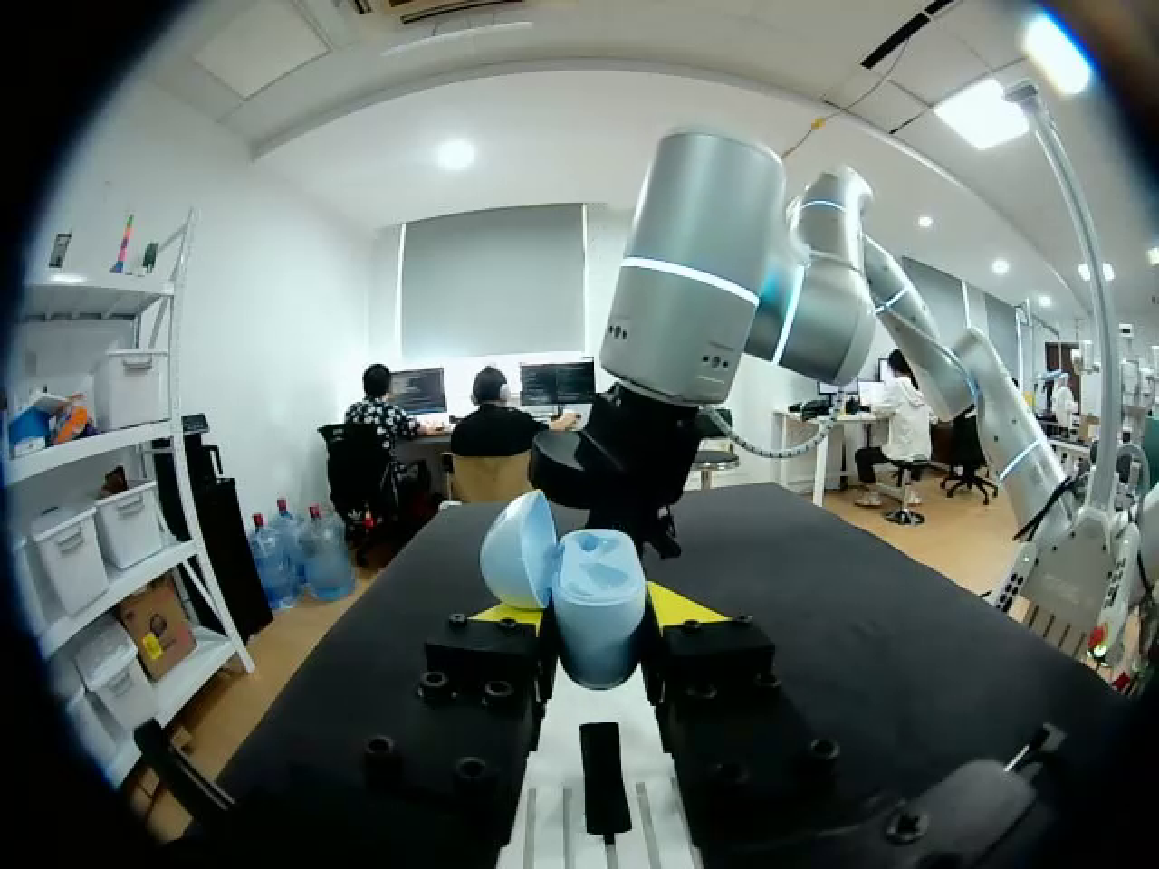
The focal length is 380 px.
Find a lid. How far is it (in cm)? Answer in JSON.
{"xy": [520, 549], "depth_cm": 9.7}
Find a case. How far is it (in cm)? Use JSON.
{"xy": [598, 614], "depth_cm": 9.1}
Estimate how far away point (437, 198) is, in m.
2.284
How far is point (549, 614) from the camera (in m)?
0.099
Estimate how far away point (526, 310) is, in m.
2.731
